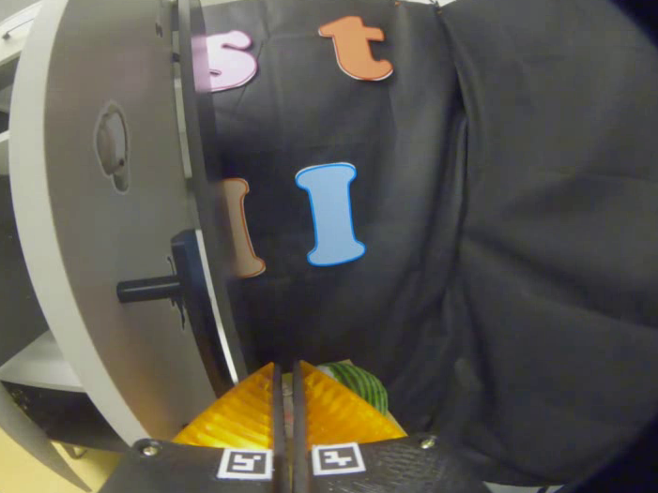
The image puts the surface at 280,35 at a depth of 26.0 inches.
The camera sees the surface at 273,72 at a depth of 26.7 inches.
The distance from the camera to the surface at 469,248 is 35.8 inches.
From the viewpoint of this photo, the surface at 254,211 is 28.9 inches away.
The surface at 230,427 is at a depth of 3.1 inches.
